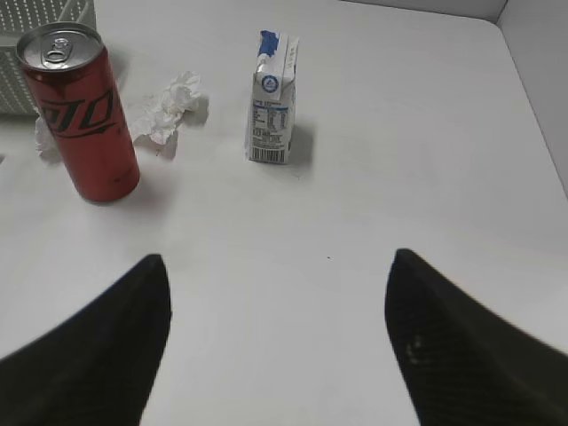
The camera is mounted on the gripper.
Could you tell me how long the milk is in the real world? [inches] 5
Tell me if the milk is wider than 3 inches. Write 1 for yes and 0 for no. 0
Tell me the distance from the viewpoint to the milk. [inches] 14
